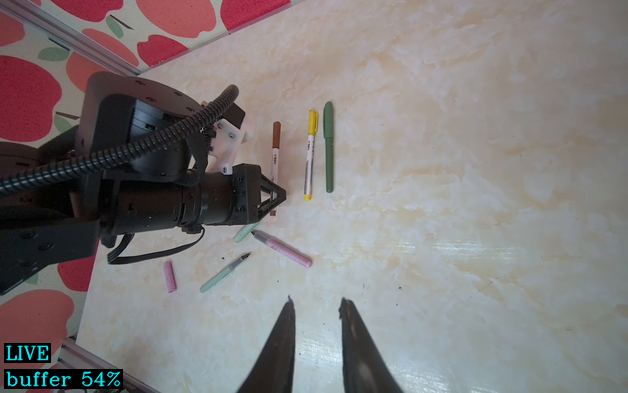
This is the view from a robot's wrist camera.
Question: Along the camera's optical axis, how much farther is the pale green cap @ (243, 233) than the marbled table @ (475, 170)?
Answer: 4.6 inches

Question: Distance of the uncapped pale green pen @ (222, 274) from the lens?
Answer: 15.0 inches

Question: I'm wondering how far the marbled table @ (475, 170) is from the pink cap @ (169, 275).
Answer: 21.5 inches

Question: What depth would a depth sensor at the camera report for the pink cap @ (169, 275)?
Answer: 17.2 inches

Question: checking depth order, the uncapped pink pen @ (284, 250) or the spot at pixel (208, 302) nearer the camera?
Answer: The uncapped pink pen @ (284, 250)

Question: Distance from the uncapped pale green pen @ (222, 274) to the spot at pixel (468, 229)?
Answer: 14.8 inches

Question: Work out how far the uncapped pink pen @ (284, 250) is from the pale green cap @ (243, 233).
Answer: 3.4 inches

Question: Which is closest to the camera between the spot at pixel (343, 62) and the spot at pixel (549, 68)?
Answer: The spot at pixel (549, 68)

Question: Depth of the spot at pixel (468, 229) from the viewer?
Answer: 10.0 inches

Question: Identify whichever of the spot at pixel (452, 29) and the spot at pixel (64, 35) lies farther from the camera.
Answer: The spot at pixel (64, 35)

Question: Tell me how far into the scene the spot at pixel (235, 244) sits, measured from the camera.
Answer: 15.5 inches

